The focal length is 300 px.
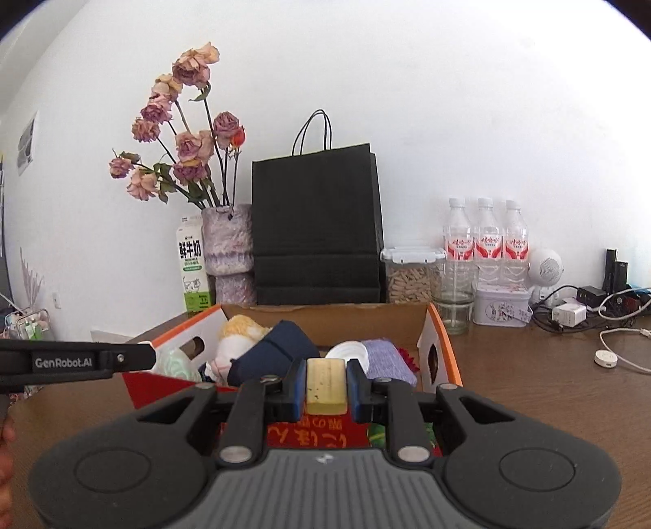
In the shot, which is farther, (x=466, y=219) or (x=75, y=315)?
(x=75, y=315)

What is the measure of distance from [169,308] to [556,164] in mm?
1118

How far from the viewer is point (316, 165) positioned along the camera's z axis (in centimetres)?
53.3

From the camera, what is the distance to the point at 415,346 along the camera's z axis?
420mm

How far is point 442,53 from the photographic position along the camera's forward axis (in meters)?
0.482

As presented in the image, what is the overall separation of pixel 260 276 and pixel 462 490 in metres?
0.599

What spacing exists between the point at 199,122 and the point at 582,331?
1010 mm

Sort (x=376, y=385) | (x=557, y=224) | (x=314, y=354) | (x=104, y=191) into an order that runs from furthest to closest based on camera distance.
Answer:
(x=104, y=191), (x=557, y=224), (x=314, y=354), (x=376, y=385)

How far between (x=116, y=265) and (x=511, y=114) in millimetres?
1266

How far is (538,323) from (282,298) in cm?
50.3

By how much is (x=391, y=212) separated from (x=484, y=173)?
0.225m

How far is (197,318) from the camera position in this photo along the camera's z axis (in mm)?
409

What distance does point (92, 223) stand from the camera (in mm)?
891

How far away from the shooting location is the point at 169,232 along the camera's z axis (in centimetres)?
78.8

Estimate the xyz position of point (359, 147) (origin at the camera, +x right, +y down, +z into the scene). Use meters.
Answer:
(0.059, -0.260, 0.489)

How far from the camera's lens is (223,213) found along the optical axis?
1.940 feet

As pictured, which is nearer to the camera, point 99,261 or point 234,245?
point 234,245

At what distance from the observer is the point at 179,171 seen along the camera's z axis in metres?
0.503

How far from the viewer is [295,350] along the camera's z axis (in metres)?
0.321

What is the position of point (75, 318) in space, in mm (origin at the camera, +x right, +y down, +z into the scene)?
(-1211, 118, 1084)

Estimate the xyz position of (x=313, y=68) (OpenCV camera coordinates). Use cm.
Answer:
(-3.1, -53.3, 56.8)

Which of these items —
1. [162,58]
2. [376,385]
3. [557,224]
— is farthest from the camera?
[162,58]

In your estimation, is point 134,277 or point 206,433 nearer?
point 206,433
